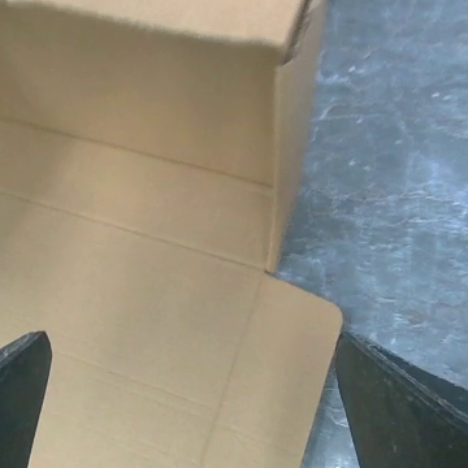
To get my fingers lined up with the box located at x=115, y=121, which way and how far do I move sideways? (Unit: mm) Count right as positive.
-52
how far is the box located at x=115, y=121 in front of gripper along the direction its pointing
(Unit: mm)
216
